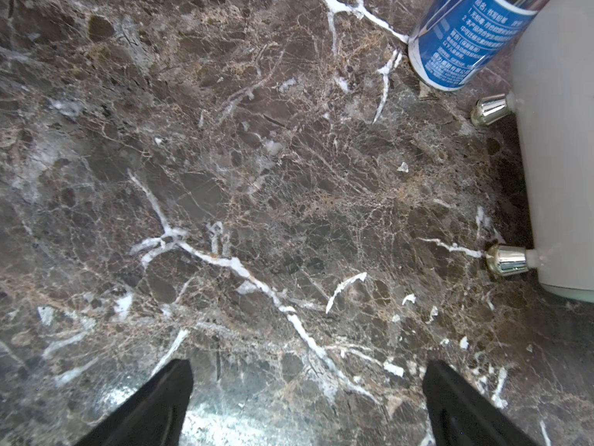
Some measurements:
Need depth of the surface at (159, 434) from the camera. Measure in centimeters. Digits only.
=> 8.0
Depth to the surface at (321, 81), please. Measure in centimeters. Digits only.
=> 21.3
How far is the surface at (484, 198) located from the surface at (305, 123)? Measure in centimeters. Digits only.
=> 17.6
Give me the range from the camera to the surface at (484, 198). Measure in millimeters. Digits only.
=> 233
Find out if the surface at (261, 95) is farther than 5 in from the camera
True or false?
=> true
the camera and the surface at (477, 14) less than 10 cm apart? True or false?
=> false
